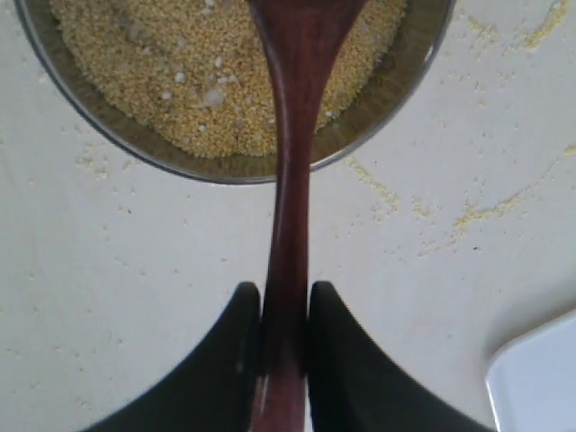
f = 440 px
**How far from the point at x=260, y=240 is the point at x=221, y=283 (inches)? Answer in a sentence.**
As the crow flies, the point at x=221, y=283 to the point at x=260, y=240 is 1.4 in.

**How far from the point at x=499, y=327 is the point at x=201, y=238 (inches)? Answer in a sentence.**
As the crow flies, the point at x=201, y=238 to the point at x=499, y=327 is 9.4 in.

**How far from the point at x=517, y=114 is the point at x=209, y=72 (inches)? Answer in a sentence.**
As the crow flies, the point at x=209, y=72 to the point at x=517, y=114 is 7.4 in.

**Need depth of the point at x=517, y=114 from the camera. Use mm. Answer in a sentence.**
The camera sees the point at x=517, y=114 at a depth of 259 mm.

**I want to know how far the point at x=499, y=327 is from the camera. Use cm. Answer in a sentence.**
Seen from the camera, the point at x=499, y=327 lies at a depth of 33.8 cm.

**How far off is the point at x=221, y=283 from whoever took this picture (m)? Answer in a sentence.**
The point at x=221, y=283 appears at a camera distance of 0.264 m.

